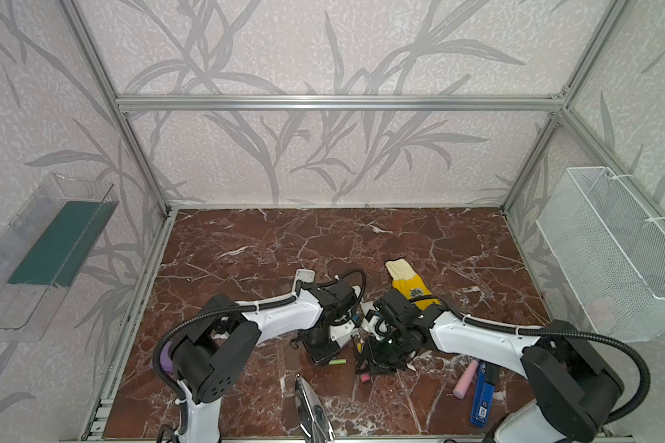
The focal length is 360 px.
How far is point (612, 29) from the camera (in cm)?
81.8
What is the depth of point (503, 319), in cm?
98.5
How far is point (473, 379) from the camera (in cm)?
87.0
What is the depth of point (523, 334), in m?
0.51
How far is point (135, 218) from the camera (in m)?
1.12
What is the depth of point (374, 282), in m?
1.06
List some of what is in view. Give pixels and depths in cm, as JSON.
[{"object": "blue lighter", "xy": [483, 395], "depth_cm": 80.8}, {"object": "metal trowel", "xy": [316, 426], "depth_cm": 80.8}]
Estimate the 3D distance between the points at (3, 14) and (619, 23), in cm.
125.9
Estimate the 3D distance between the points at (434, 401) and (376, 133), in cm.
74.6
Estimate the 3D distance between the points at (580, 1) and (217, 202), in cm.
113.7
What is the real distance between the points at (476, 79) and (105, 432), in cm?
124.5
